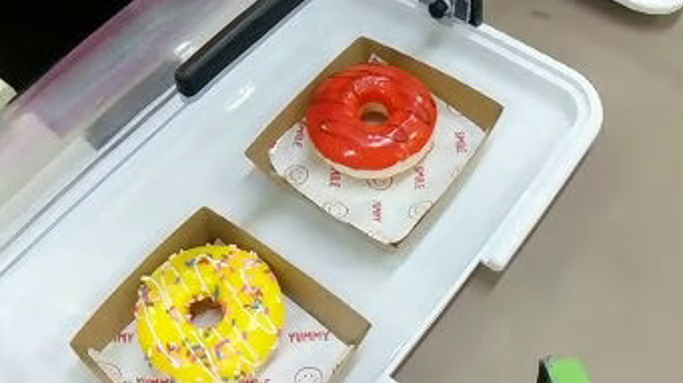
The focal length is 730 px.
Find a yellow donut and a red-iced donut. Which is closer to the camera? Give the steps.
Yellow donut: at (227, 277), depth ≈ 44.3 cm
Red-iced donut: at (373, 113), depth ≈ 51.9 cm
Depths: 44.3 < 51.9
Closer to the camera: yellow donut
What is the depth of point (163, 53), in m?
0.349
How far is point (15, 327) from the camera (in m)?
0.466
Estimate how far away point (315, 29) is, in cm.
60.6
